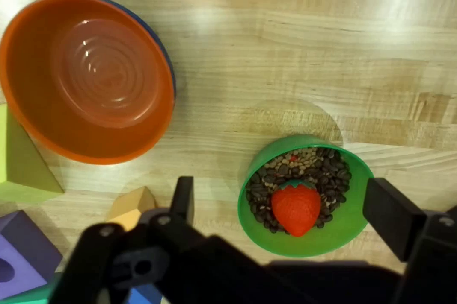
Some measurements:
Query: Can you estimate how wide the red strawberry near (295,201) actually is? Roughly is fine.
Result: 0.04 metres.
Query: Checking: how far is the red strawberry near (295,201) from my camera right now?
a: 0.17 metres b: 0.27 metres
Result: b
